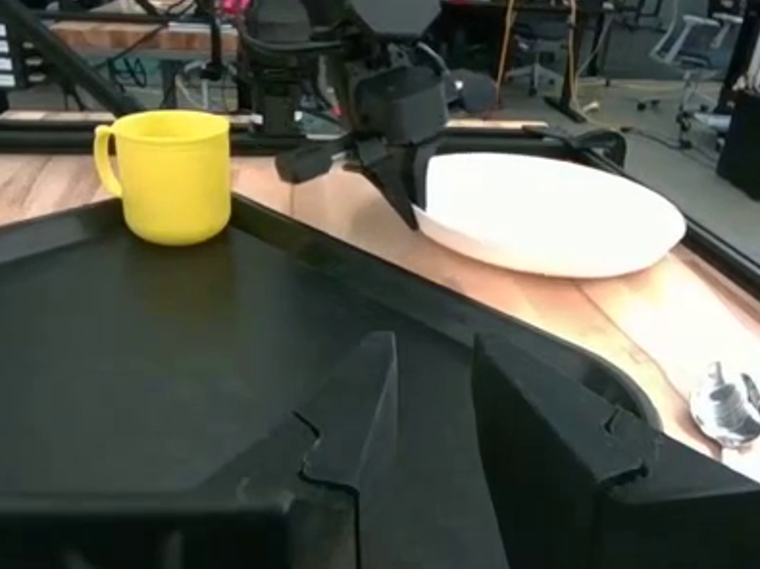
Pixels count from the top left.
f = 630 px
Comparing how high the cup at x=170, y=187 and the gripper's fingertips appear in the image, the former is higher.
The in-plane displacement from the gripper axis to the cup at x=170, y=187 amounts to 18 cm to the left and 6 cm down.
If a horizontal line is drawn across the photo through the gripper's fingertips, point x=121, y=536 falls below it.
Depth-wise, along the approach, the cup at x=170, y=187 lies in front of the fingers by 37 cm.
